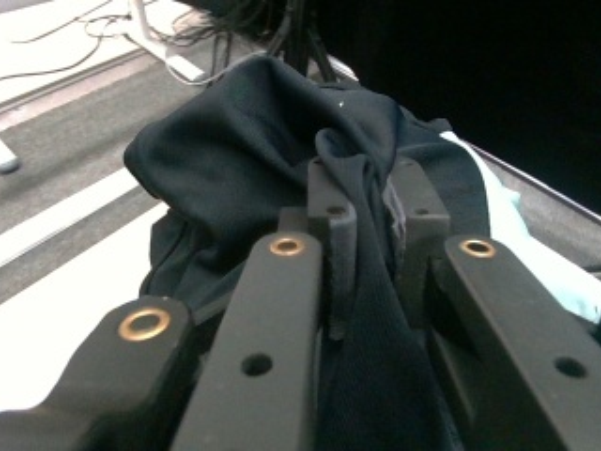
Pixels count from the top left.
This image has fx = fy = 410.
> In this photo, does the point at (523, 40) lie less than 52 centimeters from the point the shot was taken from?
No
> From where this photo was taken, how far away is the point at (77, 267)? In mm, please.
501 millimeters
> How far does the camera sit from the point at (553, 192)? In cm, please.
145.6 centimeters
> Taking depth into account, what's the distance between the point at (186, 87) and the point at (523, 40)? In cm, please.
134.9 centimeters
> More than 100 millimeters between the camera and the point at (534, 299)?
No
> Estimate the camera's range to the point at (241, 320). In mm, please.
62 millimeters
